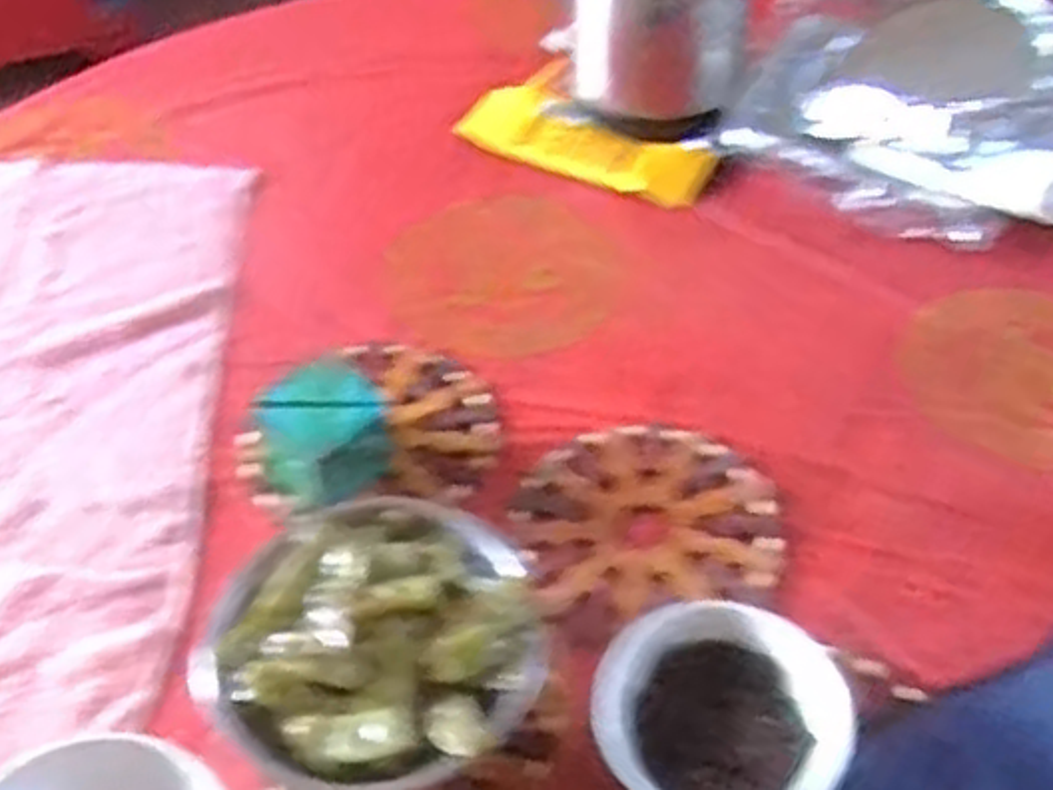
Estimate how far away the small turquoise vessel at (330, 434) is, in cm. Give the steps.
Opposite edges: (310, 362), (336, 503)
True span ≈ 8.9 cm
Apparent span = √((336 - 310)² + (503 - 362)²) = 143 px
Focal length ≈ 1240 px
Distance from the camera = focal length · true span / apparent span = 1240 · 8.9 / 143 = 77.2 cm
